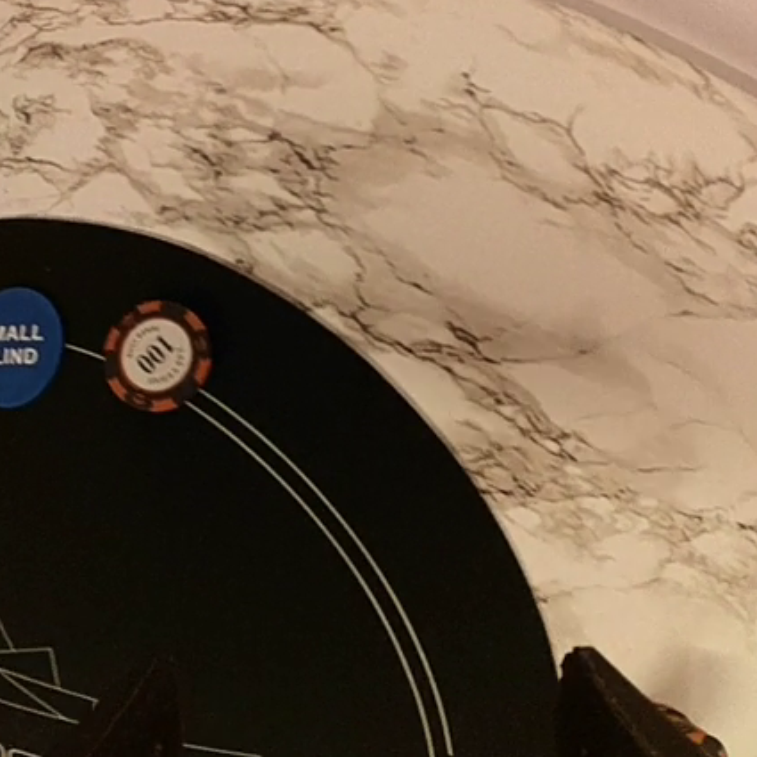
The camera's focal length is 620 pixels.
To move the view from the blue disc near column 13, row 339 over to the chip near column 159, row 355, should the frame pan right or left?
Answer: Right
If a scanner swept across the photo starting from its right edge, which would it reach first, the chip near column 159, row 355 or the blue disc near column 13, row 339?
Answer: The chip
